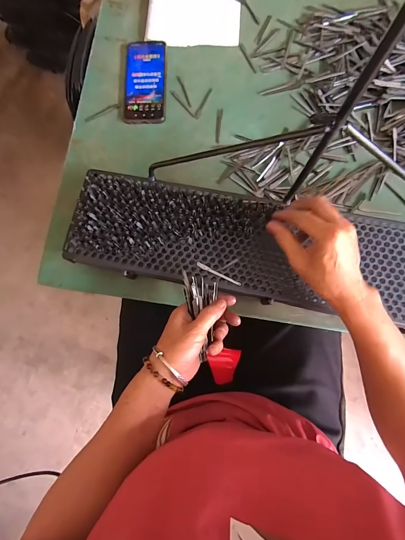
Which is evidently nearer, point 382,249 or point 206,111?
point 382,249

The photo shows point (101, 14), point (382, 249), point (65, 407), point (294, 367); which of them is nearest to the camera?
point (382, 249)

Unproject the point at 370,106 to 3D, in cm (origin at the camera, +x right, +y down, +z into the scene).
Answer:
(29.1, -28.4, 47.5)

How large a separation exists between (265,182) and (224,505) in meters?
0.427

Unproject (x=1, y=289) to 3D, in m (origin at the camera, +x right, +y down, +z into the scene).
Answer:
(-0.801, 0.078, 1.091)

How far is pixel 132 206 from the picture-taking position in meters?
0.392

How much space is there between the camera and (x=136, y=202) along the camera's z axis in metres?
0.392

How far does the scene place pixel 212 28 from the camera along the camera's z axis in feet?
1.729

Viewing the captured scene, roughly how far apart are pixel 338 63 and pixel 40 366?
1.309 m

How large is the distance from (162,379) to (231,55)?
58.0 cm

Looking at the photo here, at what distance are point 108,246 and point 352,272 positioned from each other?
1.029 ft

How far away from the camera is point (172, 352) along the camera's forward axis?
0.308 meters

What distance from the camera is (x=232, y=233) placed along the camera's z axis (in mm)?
396

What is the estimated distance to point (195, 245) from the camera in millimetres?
394

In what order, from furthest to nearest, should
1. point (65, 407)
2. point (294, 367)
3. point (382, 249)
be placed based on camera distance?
1. point (65, 407)
2. point (294, 367)
3. point (382, 249)

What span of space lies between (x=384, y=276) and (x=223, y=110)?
0.389 meters

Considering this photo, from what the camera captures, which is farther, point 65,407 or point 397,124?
point 65,407

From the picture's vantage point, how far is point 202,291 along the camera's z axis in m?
0.359

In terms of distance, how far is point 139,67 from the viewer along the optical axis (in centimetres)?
50.9

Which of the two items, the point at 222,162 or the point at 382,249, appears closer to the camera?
the point at 382,249

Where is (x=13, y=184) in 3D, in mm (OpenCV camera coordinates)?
(-820, -371, 1189)

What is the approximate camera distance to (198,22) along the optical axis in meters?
0.529

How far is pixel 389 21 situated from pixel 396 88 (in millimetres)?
132
